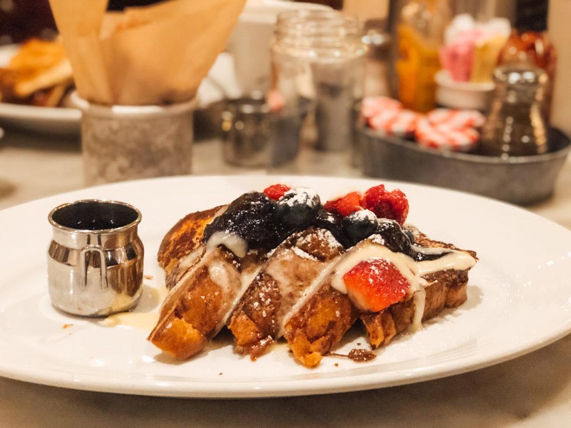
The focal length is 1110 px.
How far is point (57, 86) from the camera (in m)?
1.056
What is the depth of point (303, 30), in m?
0.934
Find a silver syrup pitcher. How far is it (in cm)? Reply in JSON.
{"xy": [95, 257], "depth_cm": 62.2}
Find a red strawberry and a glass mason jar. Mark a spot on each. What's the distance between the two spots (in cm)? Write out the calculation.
Red strawberry: pixel (375, 285), depth ≈ 60.3 cm
Glass mason jar: pixel (320, 71), depth ≈ 97.4 cm
Difference across the image ≈ 16.5 cm
Depth difference = 97.4 − 60.3 = 37.1 cm
Total distance = √(difference across the image² + depth difference²) = √(16.5² + 37.1²) = 40.6 cm
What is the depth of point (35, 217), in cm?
72.9
